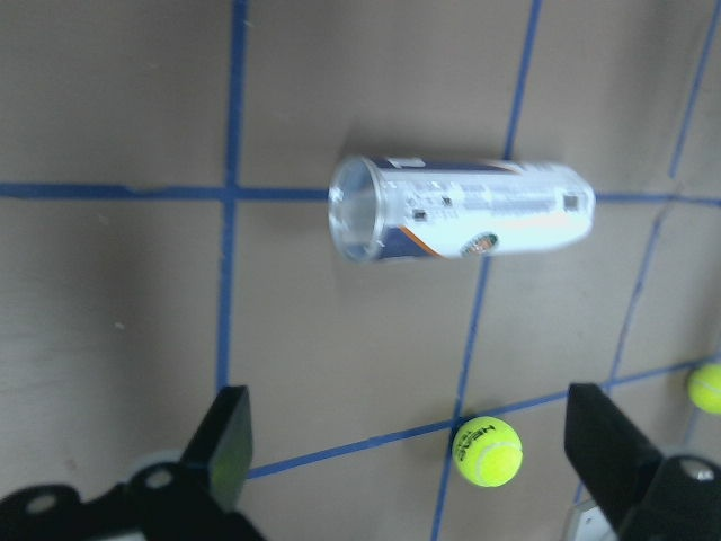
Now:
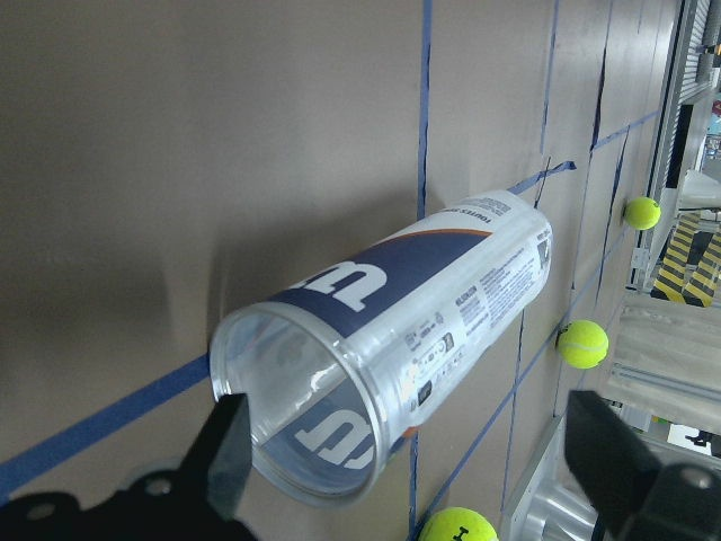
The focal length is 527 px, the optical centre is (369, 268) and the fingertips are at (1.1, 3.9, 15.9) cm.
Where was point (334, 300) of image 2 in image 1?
[387, 161]
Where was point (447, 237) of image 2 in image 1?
[484, 165]
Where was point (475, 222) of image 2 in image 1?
[515, 168]
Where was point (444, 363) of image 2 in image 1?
[441, 212]
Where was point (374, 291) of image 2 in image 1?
[413, 166]
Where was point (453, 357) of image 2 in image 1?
[449, 214]
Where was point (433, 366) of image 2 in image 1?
[430, 208]
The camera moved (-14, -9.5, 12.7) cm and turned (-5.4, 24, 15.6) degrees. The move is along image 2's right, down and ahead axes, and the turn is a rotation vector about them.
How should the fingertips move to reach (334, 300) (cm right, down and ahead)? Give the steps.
In image 1: (387, 161)
Lens distortion: small
Without the rotation = (387, 161) rotated by (5.4, -24, -15.6) degrees = (114, 127)
Disparity in x = 114 - 334 = -220 px
Pixels from centre = 114 - 369 = -255 px
Depth = (focal length * move right - pixels from centre * move ahead) / disparity = (527 * (-14) - (-255) * 12.7) / (-220) = (-7378 - (-3238.5)) / (-220) = -4139.5 / (-220) = 18.8 cm
Right of the camera = (x - centre x) * depth / focal length = (334 - 369) * 18.8 / 527 = -1.2 cm
Down from the camera = (y - centre y) * depth / focal length = (300 - 268) * 18.8 / 527 = 1.1 cm
Offset = (right, down, depth) - fingertips = (-1.2, 1.1, 18.8) - (1.1, 3.9, 15.9) = (-2.3, -2.8, 2.9) cm
Between the fingers? no
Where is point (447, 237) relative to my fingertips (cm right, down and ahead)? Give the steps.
In image 1: (484, 165)
Lens distortion: small
Without the rotation = (484, 165) rotated by (5.4, -24, -15.6) degrees = (222, 114)
Disparity in x = 222 - 447 = -225 px
Pixels from centre = 222 - 369 = -147 px
Depth = (focal length * move right - pixels from centre * move ahead) / disparity = (527 * (-14) - (-147) * 12.7) / (-225) = (-7378 - (-1866.9)) / (-225) = -5511.1 / (-225) = 24.5 cm
Right of the camera = (x - centre x) * depth / focal length = (447 - 369) * 24.5 / 527 = 3.6 cm
Down from the camera = (y - centre y) * depth / focal length = (237 - 268) * 24.5 / 527 = -1.4 cm
Offset = (right, down, depth) - fingertips = (3.6, -1.4, 24.5) - (1.1, 3.9, 15.9) = (2.5, -5.3, 8.6) cm
Between the fingers? no
